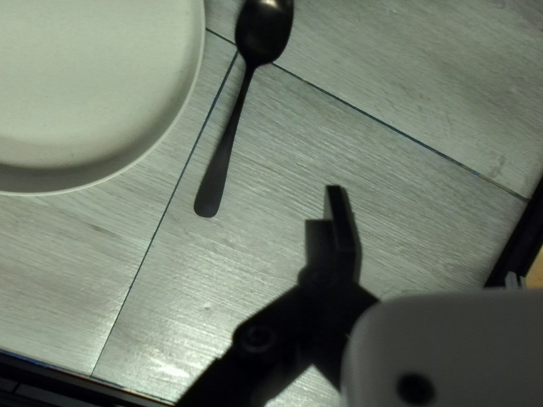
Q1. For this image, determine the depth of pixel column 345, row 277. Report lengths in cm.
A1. Approx. 10.8 cm

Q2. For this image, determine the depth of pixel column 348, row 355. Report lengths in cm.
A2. Approx. 7.8 cm

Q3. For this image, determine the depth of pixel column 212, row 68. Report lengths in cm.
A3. Approx. 32.5 cm

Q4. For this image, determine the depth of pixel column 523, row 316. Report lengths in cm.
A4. Approx. 7.5 cm

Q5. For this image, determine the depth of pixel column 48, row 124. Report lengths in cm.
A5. Approx. 31.7 cm

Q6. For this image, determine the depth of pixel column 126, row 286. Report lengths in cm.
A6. Approx. 35.0 cm

